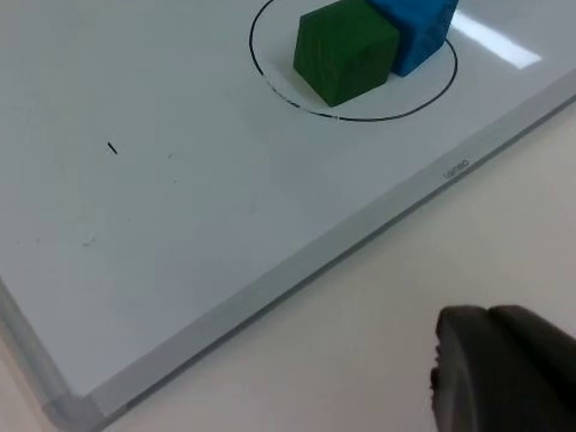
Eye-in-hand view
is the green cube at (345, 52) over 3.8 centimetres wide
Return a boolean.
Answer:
True
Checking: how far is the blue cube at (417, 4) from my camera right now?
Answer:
51.0 centimetres.
